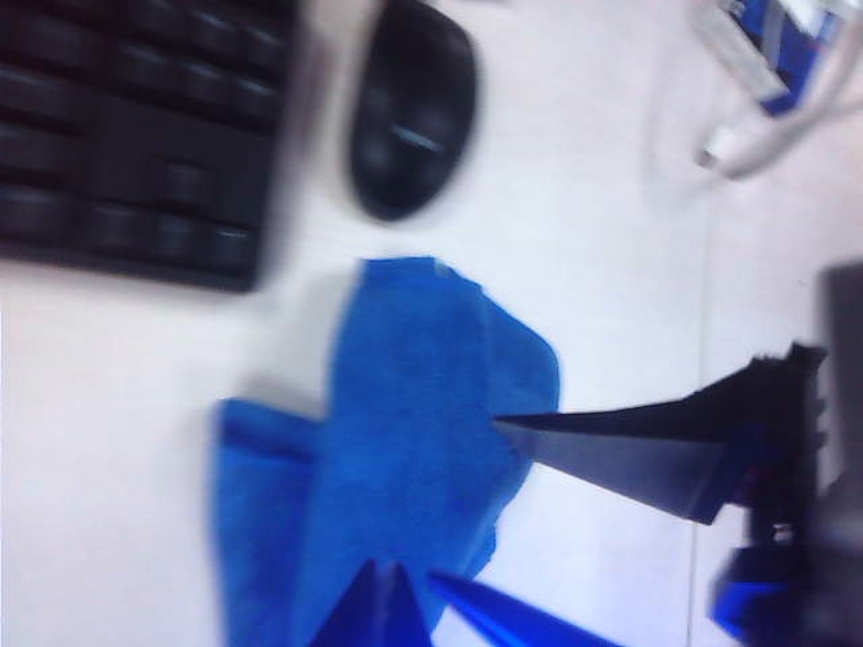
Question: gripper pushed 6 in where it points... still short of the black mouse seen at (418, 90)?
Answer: Yes

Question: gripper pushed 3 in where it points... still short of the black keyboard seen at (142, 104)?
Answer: Yes

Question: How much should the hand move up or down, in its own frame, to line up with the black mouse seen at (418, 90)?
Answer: For the arm to point straight at the black mouse seen at (418, 90), its up/down shift in the gripper frame is 1.4 in up.

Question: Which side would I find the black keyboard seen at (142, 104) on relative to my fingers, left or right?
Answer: Left, as far as I can tell.

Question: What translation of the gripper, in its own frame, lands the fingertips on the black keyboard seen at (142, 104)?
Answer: Go 4.1 in to the left, 1.6 in up and 6.9 in forward.

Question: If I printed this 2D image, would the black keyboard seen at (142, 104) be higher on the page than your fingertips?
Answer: Yes.

